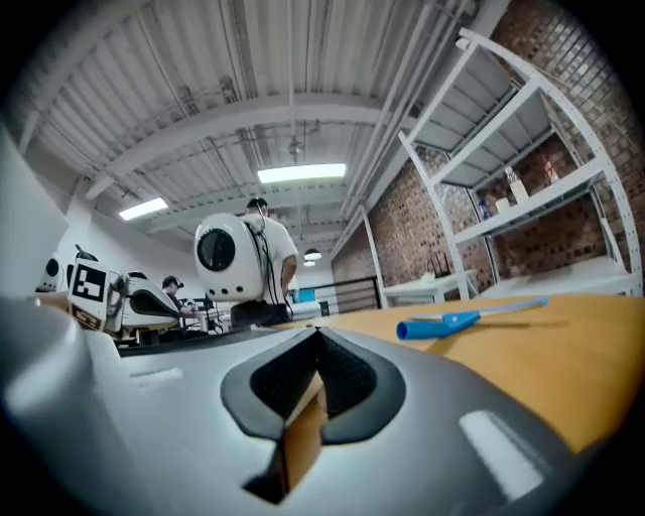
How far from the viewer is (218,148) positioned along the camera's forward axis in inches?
68.91

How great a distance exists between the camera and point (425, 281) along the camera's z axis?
1135 millimetres

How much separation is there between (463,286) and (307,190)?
10.491 feet

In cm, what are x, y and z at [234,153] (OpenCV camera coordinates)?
(-139.4, -160.7, 194.4)

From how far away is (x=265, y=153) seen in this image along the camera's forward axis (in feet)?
6.934

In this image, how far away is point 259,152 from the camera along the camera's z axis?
2063 millimetres

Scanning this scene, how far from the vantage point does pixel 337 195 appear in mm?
3293

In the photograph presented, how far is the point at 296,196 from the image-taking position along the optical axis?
3195 mm

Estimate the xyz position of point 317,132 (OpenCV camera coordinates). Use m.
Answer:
(-0.070, -1.834, 1.912)

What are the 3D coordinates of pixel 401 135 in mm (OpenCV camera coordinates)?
(665, -1012, 1004)

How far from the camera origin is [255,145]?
75.35 inches

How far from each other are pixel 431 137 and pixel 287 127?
1828 mm

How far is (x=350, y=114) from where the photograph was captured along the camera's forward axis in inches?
52.51

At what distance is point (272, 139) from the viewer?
189.1 cm
